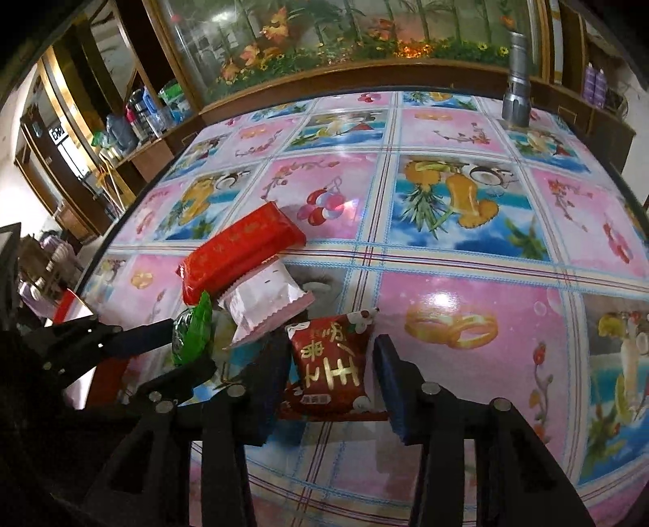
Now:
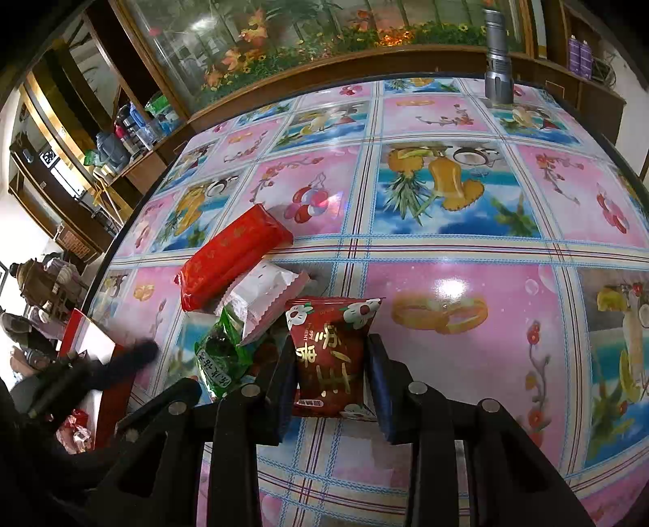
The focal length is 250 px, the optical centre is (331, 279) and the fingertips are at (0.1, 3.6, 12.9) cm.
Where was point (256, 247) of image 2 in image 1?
[267, 245]
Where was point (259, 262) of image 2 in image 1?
[270, 261]
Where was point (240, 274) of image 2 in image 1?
[248, 271]
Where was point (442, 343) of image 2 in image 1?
[453, 358]
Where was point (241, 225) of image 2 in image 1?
[253, 221]
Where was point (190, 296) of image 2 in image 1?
[193, 289]
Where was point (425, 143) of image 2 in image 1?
[442, 158]
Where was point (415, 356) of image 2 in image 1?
[426, 368]
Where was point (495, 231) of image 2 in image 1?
[508, 252]
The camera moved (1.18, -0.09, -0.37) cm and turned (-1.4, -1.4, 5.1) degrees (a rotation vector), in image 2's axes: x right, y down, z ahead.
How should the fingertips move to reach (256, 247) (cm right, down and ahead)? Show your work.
Same point in image 1: (267, 245)
Lens distortion: too large to triangulate
Depth by eye: about 17.3 cm
Right of the camera: about -5.4 cm
Down from the camera: about -2.3 cm
Offset = (right, down, depth) - fingertips = (-5.4, -2.3, 17.3) - (0.1, 3.6, 12.9) = (-5.5, -5.9, 4.4) cm
Between the fingers? no
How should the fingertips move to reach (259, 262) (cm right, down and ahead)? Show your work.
Same point in image 1: (270, 261)
Lens distortion: small
With the camera's turn undone = (270, 261) rotated by (1.4, 1.4, -5.1) degrees = (275, 260)
Shift in x = 275 - 259 = 16 px
Pixels from centre = 275 - 331 = -56 px
Depth = (focal length * move right - pixels from centre * move ahead) / shift = (250 * 1.18 - (-56) * (-0.37)) / 16 = (295 - 20.72) / 16 = 274.28 / 16 = 17.1 cm
Right of the camera = (x - centre x) * depth / focal length = (259 - 331) * 17.1 / 250 = -4.9 cm
Down from the camera = (y - centre y) * depth / focal length = (262 - 279) * 17.1 / 250 = -1.2 cm
Offset = (right, down, depth) - fingertips = (-4.9, -1.2, 17.1) - (0.1, 3.6, 12.9) = (-5.0, -4.8, 4.2) cm
Between the fingers? no
